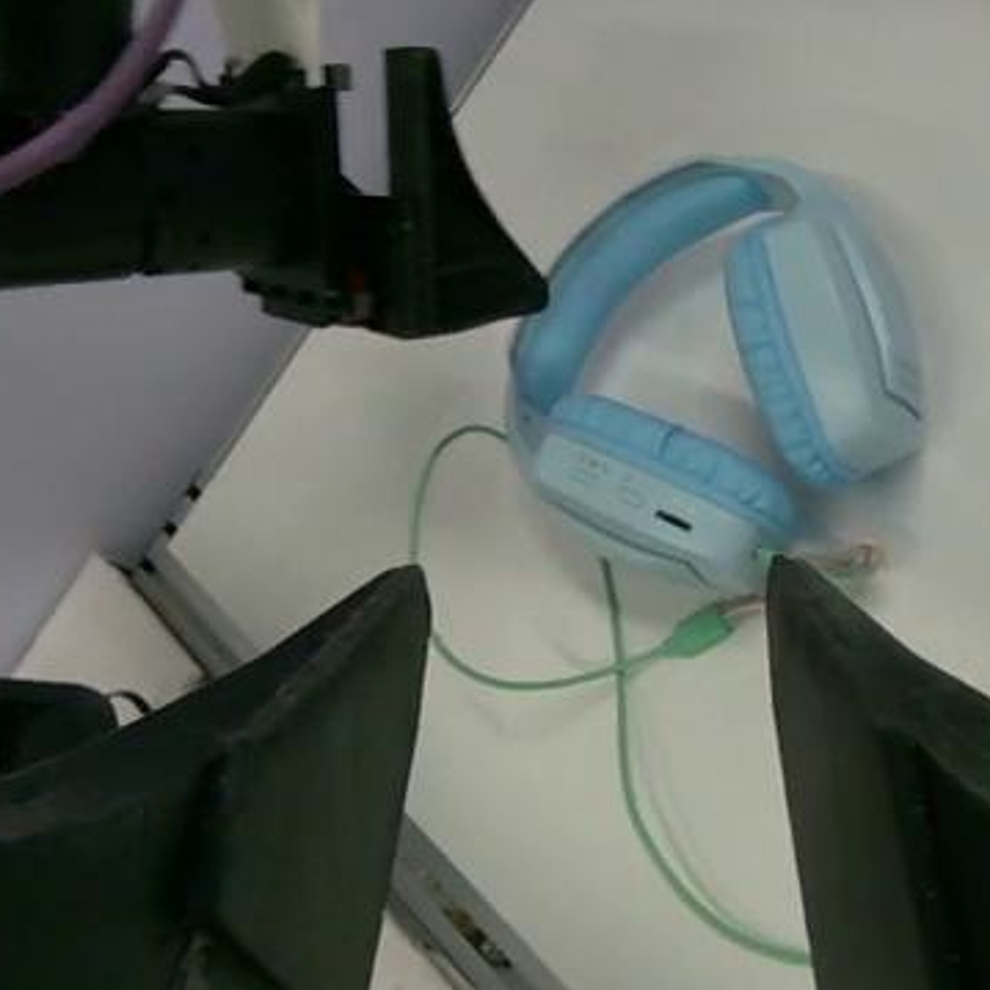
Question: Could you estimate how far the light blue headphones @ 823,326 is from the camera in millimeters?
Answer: 390

